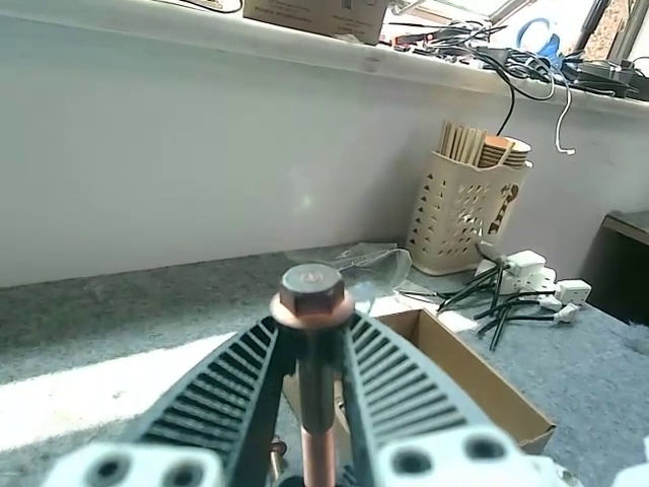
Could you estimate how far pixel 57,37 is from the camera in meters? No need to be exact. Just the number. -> 0.37
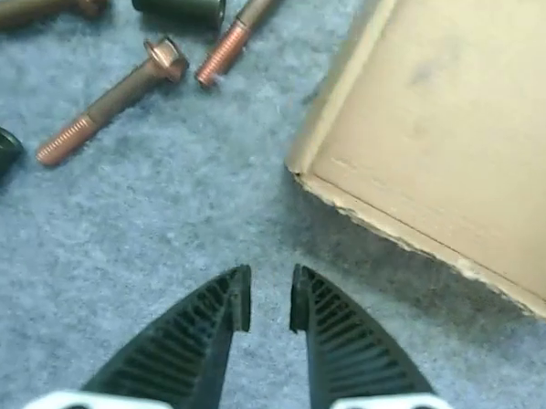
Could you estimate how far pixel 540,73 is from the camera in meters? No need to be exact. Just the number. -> 0.18
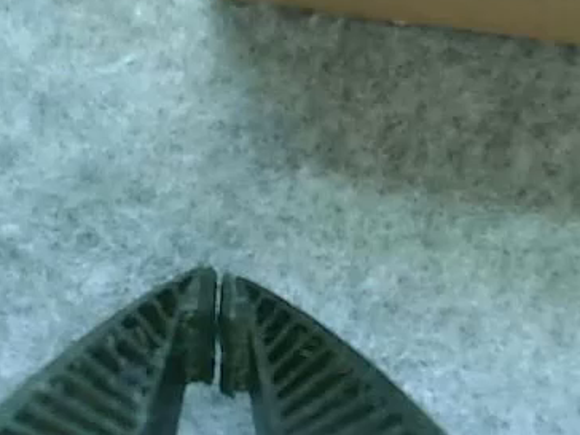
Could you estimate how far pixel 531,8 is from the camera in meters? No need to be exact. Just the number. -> 0.12
